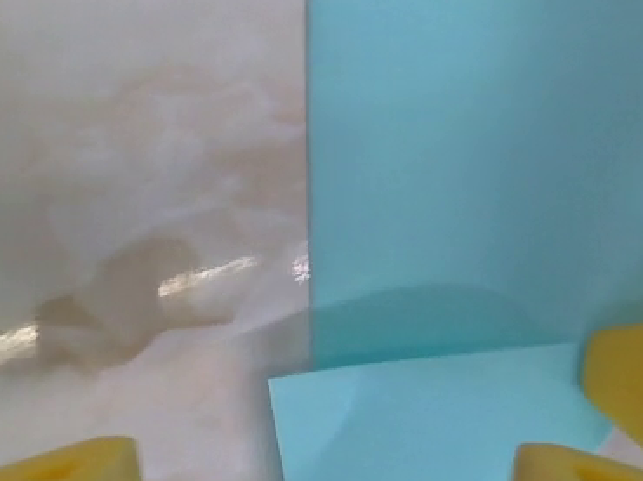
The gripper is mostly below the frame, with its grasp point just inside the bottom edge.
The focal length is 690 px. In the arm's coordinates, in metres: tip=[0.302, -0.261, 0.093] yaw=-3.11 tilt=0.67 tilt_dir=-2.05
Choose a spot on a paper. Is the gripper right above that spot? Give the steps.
Paper: pixel (397, 452)
Going straight down, the gripper lands at: (207, 397)
Offset right in the picture ~ 0.052 m
Offset up in the picture ~ -0.016 m
Picture right, in the arm's axes = (cos(yaw), sin(yaw)) = (cos(-3.11), sin(-3.11)) = (-1.000, -0.032)
Picture up, in the arm's axes = (-sin(yaw), cos(yaw)) = (0.032, -1.000)
Move = offset right * picture right + offset up * picture up = 0.052 * (-1.000, -0.032) + (-0.016) * (0.032, -1.000) = (-0.053, 0.014) m
Goal = tip + move = (0.302, -0.261) + (-0.053, 0.014) = (0.249, -0.247) m
Distance to move = sqrt((-0.053)**2 + 0.014**2) = 0.055 m
Lined up (within 0.02 m)? 0.055 >= 0.02, so no
